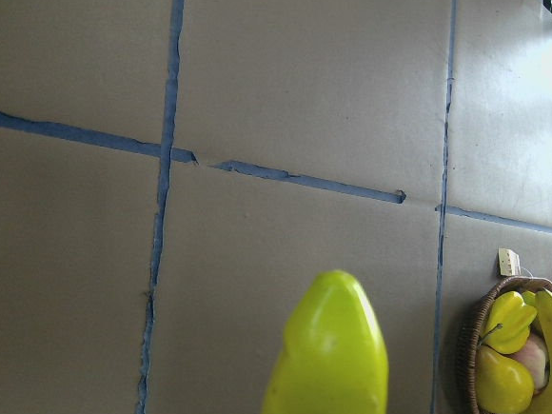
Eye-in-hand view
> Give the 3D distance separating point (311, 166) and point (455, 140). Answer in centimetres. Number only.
27.2
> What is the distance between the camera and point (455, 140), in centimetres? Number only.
61.0
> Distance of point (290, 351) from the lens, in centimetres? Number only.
14.2
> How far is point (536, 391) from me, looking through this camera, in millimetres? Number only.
570
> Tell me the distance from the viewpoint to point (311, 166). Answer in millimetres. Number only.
442
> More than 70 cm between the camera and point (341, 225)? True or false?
False
